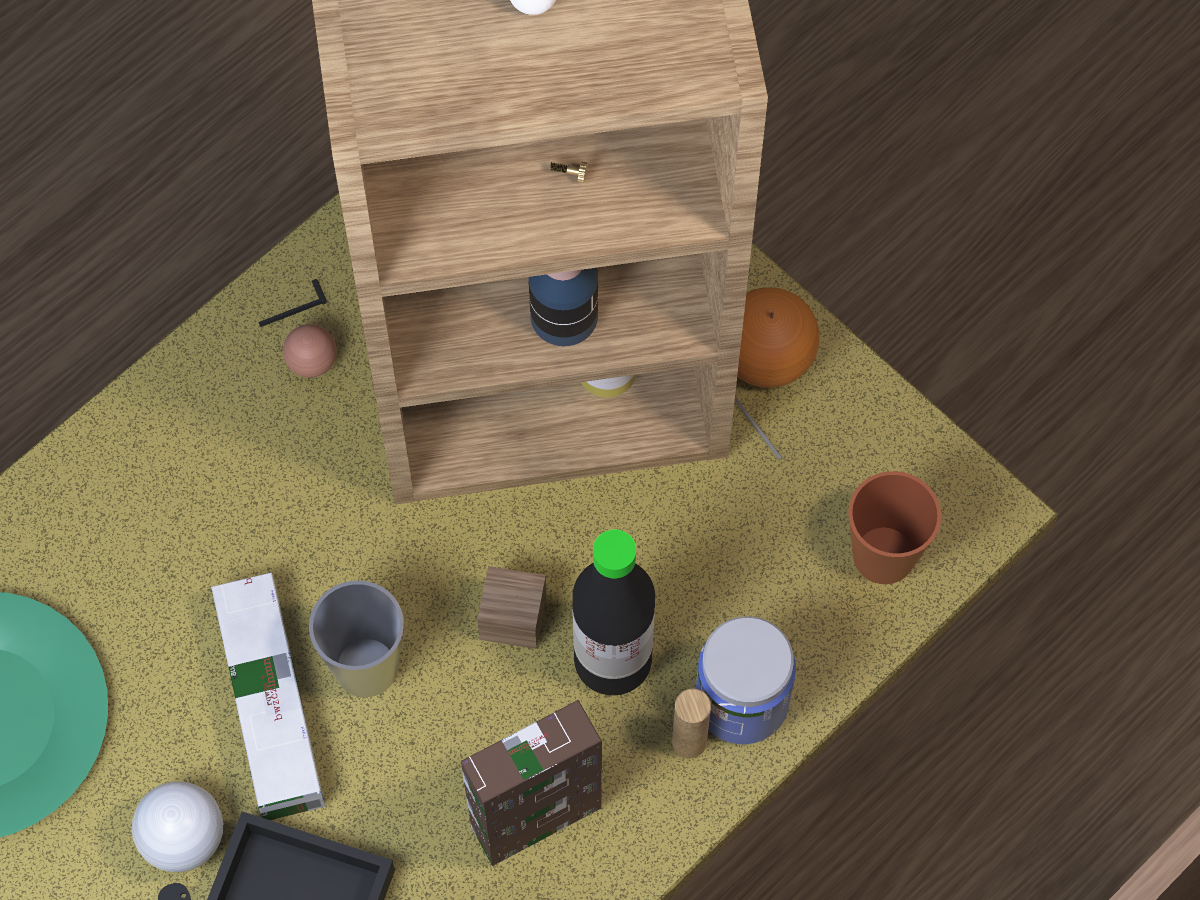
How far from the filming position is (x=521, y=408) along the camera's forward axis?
219.1cm

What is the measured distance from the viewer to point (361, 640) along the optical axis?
2.13 metres

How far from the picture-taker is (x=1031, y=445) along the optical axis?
9.767 ft

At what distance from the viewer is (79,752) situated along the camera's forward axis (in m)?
2.08

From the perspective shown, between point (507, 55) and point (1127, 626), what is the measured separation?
55.67 inches

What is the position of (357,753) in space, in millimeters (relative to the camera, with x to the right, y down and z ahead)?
(-184, 230, 2095)

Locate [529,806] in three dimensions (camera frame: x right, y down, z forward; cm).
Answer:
(-5.0, 25.4, 197.1)

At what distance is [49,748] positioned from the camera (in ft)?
6.86

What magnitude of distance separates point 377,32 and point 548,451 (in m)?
0.55

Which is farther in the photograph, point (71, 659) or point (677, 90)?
point (71, 659)

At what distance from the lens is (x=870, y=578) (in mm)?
2144

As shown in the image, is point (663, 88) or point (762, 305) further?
point (762, 305)

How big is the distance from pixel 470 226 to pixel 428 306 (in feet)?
0.61

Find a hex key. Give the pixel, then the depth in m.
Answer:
(299,308), 2.239 m

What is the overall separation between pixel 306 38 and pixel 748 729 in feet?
4.54

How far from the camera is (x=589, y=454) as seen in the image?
7.138 feet

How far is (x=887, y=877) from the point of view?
9.150ft

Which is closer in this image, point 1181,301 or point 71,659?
point 71,659
